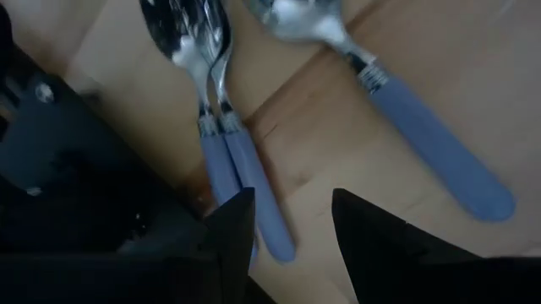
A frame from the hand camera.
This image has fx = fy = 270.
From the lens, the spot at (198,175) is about 157 mm away.
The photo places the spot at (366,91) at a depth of 122 mm.
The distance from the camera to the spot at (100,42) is 140 mm.
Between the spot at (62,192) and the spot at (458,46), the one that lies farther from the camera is the spot at (62,192).
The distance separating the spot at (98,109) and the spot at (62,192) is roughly 49 mm.
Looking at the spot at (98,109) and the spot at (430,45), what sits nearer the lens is the spot at (430,45).
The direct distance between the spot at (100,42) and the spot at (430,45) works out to 157 mm.
